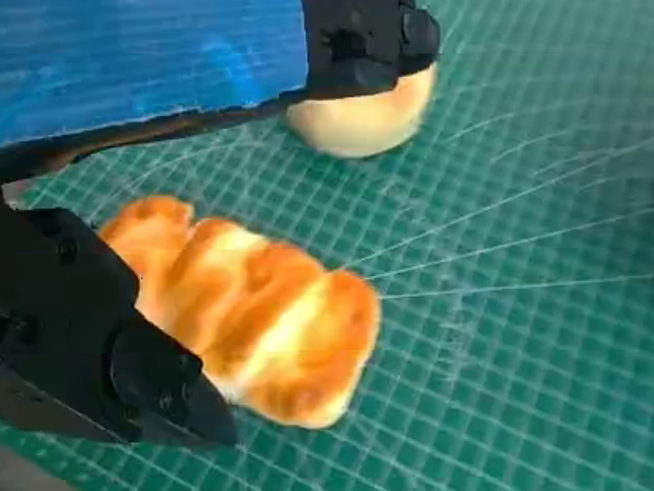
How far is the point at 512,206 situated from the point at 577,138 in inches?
2.14

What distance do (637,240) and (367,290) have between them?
0.126 m

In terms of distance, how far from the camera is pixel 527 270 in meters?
0.262

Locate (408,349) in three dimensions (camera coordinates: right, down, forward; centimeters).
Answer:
(3.2, 4.0, 24.6)

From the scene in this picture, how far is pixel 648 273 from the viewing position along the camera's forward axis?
259 millimetres

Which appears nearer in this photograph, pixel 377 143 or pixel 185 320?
pixel 185 320

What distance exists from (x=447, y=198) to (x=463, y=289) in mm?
46

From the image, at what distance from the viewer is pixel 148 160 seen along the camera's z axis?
0.970ft

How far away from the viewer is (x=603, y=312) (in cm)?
25.1

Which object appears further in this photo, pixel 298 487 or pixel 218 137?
pixel 218 137

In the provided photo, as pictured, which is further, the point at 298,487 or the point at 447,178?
the point at 447,178

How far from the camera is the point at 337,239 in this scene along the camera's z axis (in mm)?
272

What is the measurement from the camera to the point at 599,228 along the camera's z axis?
271mm

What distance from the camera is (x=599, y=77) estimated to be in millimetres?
316

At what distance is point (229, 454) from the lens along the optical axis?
8.97 inches

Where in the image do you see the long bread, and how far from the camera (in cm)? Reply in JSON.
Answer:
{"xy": [245, 306], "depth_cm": 21.1}

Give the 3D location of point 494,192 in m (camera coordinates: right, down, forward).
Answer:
(0.077, -0.025, 0.282)

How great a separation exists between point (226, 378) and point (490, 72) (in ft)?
0.698
